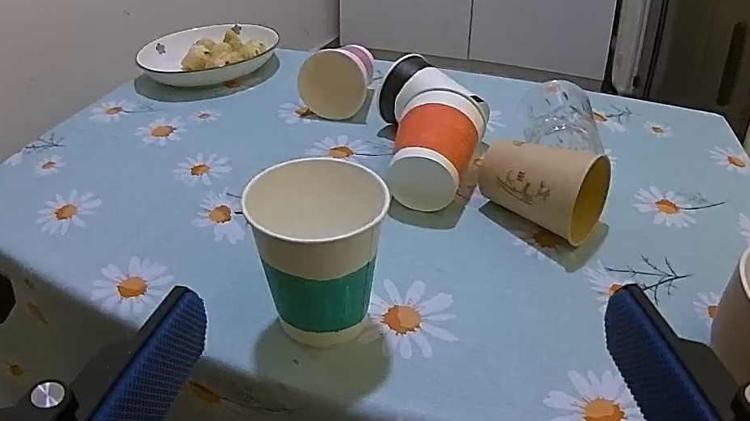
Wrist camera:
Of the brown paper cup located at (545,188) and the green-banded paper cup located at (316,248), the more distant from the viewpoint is the brown paper cup.
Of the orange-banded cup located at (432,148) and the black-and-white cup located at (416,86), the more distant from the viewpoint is the black-and-white cup.
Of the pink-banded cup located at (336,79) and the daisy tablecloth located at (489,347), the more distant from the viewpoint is the pink-banded cup.
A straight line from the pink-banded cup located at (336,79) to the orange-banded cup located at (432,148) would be 18.3 centimetres long.
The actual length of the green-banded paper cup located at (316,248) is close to 10.4 centimetres.
